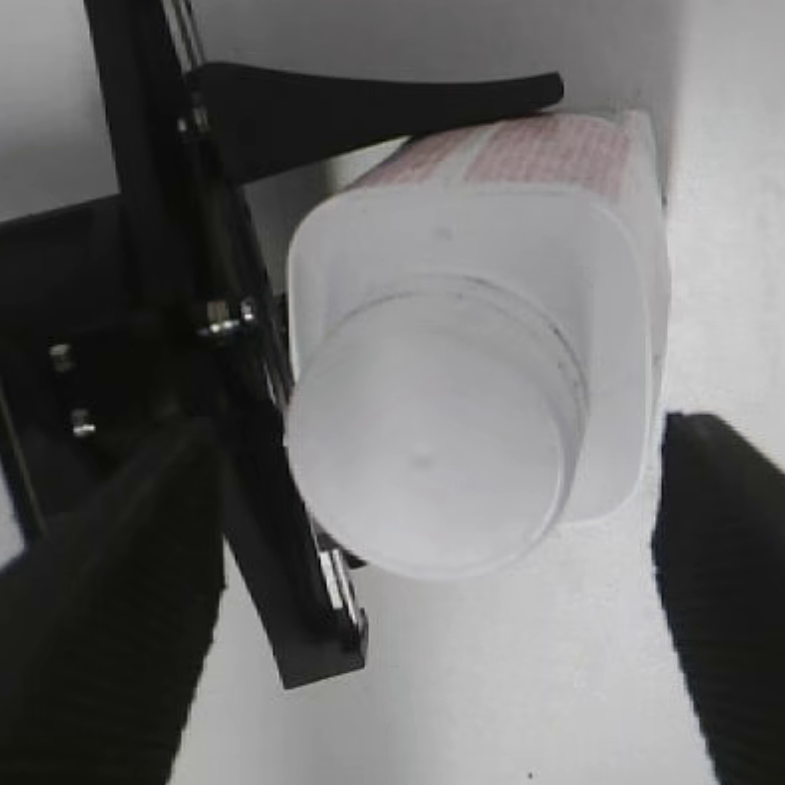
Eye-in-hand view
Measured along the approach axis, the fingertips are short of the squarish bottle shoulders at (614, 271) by 3.0 centimeters.
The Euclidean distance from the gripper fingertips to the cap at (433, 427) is 0.8 centimeters.
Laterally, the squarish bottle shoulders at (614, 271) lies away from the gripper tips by 2.6 centimeters to the right.
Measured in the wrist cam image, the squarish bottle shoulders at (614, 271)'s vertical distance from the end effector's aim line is 1.6 centimeters up.
